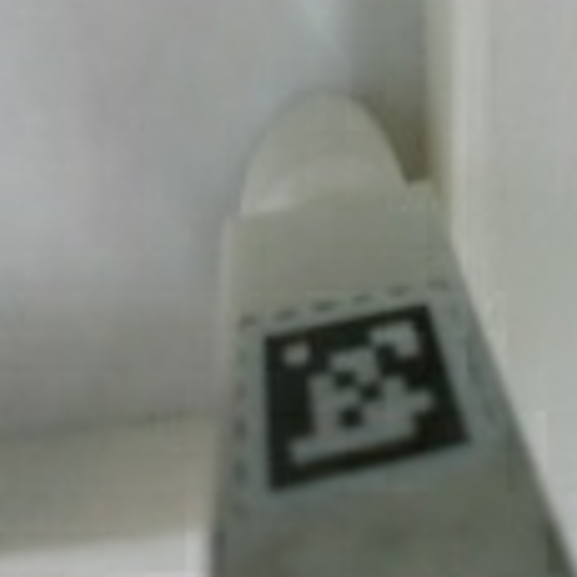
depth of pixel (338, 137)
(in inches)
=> Looks like 5.5 inches.
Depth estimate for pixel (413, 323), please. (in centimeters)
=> Somewhere near 9.3 centimeters.
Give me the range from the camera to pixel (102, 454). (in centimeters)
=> Its depth is about 15.3 centimeters.
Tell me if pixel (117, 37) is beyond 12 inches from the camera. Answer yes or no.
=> No
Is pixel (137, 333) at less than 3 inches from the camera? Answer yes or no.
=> No
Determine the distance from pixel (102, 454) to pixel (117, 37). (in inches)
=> ~1.7 inches
